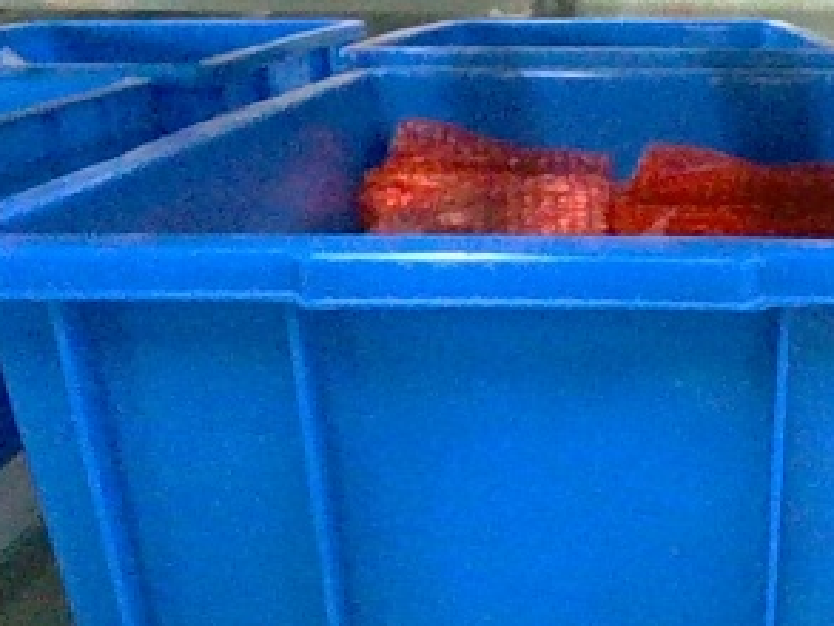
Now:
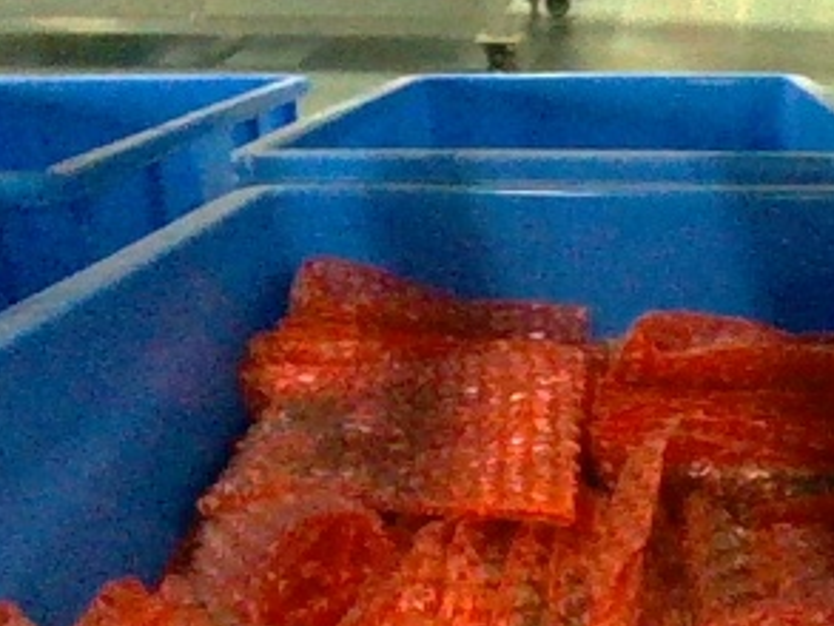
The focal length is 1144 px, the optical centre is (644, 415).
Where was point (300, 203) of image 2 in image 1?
[396, 81]
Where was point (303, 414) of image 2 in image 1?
[408, 216]
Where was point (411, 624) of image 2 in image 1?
hidden
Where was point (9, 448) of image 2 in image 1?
[247, 188]
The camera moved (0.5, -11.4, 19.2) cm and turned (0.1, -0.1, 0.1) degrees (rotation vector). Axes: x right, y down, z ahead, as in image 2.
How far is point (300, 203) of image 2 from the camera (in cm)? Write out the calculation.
Same point in image 1: (396, 81)
Lens distortion: small
Without the rotation = (396, 81) rotated by (-0.1, 0.1, -0.1) degrees = (398, 84)
Disparity in y = 84 - 203 = -119 px
Pixels from centre = 84 - 415 = -331 px
Depth = (focal length · move down - pixels from centre · move ahead) / disparity = (1144 · (-11.4) - (-331) · 19.2) / (-119) = (-13041.6 - (-6355.2)) / (-119) = -6686.4 / (-119) = 56.2 cm
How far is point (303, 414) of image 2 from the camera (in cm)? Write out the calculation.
Same point in image 1: (408, 216)
Lens distortion: small
Without the rotation = (408, 216) rotated by (-0.1, 0.1, -0.1) degrees = (410, 219)
Disparity in y = 219 - 414 = -195 px
Pixels from centre = 219 - 415 = -196 px
Depth = (focal length · move down - pixels from centre · move ahead) / disparity = (1144 · (-11.4) - (-196) · 19.2) / (-195) = (-13041.6 - (-3763.2)) / (-195) = -9278.4 / (-195) = 47.6 cm
